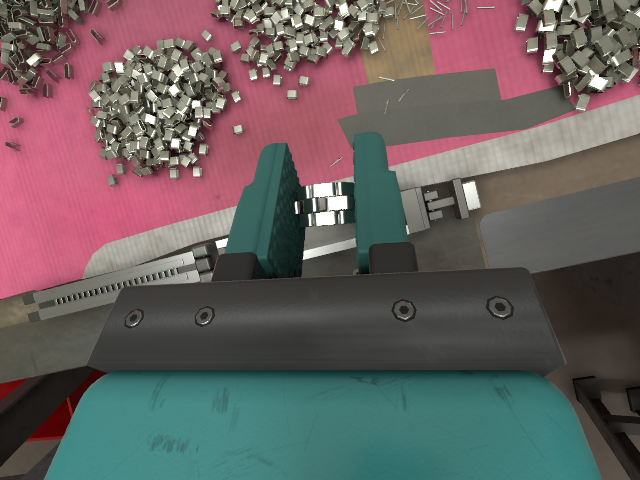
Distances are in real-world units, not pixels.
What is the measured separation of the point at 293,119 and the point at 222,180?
0.07 meters

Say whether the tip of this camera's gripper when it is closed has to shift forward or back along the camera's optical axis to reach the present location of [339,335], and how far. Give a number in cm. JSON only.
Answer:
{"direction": "back", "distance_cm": 6.7}

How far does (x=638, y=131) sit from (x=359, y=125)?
158 millimetres

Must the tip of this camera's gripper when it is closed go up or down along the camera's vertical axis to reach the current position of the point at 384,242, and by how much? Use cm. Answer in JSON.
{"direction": "down", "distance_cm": 2.7}

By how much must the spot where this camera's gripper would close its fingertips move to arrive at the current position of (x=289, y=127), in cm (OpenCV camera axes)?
(-2.4, -4.9, 8.0)

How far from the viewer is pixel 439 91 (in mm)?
191

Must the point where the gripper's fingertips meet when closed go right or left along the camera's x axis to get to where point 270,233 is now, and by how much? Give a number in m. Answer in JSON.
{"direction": "left", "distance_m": 0.018}

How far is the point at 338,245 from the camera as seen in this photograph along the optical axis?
0.663 ft

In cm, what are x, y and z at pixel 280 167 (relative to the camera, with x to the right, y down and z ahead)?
(-1.4, -2.5, 10.7)

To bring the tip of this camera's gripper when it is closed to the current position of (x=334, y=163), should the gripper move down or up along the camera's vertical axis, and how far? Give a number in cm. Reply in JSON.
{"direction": "up", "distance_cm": 2.4}

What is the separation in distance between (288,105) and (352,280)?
0.17 m

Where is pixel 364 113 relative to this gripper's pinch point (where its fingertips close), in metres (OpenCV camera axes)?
(0.025, -0.055, 0.071)

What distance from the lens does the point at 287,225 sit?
0.347ft

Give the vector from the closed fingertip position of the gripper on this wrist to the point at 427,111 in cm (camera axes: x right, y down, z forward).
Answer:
(6.4, -5.3, 6.4)

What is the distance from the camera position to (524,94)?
184mm

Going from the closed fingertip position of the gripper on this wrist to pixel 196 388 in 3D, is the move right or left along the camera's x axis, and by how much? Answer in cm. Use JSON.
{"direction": "left", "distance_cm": 2.7}

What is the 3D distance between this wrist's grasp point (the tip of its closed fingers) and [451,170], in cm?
10.4

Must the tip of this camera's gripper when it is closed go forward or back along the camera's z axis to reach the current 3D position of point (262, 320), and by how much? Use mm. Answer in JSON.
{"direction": "back", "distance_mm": 62}

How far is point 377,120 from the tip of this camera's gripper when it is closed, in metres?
0.09

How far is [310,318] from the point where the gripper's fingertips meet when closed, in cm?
7.7
